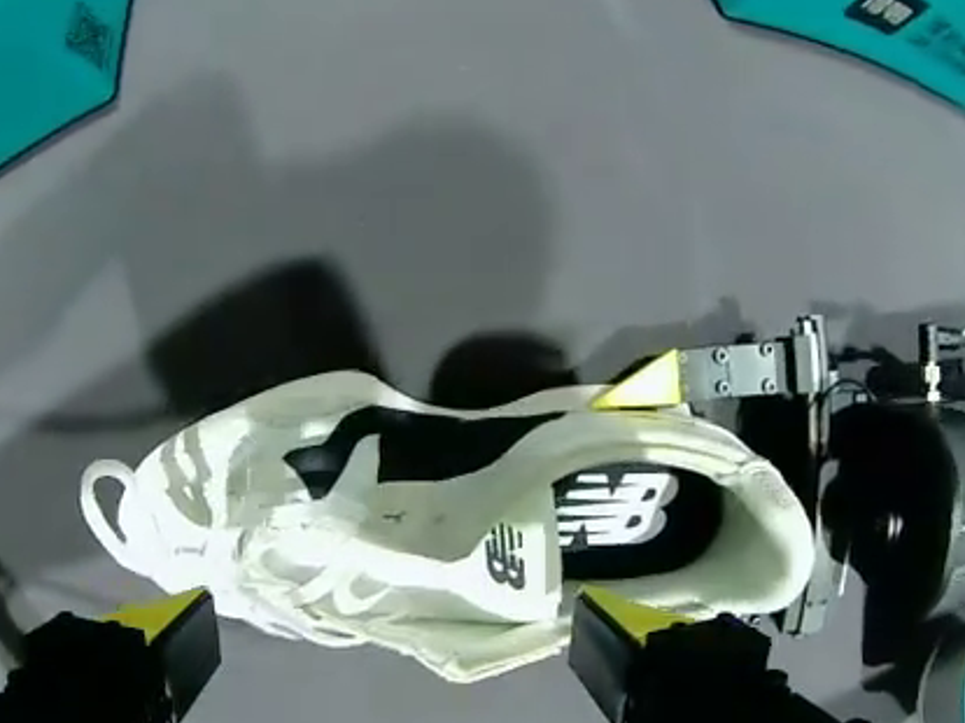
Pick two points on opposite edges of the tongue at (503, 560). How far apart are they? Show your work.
True span: about 3.1 cm
Opposite edges: (457, 567), (557, 554)
Apparent span = sqrt((557 - 457)^2 + (567 - 554)^2) = 101 px
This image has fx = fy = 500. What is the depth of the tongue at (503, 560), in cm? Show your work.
Depth = focal length * true span / apparent span = 500 * 3.1 / 101 = 15.3 cm
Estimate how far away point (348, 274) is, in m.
0.233
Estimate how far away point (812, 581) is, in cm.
14.1
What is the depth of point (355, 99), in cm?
22.1
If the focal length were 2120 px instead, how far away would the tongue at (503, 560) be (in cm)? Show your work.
Depth = focal length * true span / apparent span = 2120 * 3.1 / 101 = 65.1 cm
